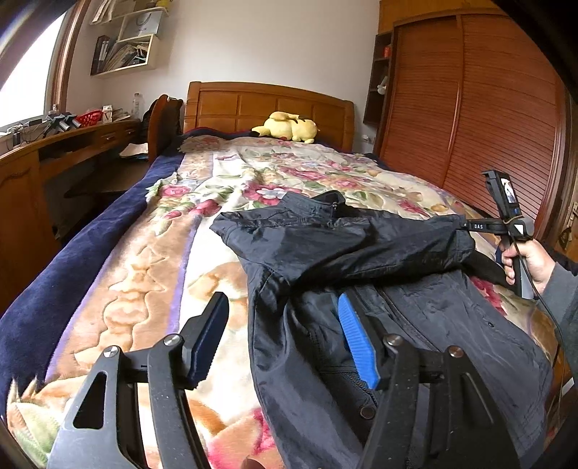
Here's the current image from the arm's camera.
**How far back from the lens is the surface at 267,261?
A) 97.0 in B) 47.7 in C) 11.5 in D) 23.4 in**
C

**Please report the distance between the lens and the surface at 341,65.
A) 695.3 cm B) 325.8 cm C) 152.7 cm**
C

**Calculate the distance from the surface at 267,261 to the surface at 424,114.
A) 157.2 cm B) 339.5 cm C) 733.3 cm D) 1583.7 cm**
A

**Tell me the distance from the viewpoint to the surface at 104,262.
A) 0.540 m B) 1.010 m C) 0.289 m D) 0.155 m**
C

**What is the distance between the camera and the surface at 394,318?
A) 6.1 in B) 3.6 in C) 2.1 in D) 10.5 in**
D

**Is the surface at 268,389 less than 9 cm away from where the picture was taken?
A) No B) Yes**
A

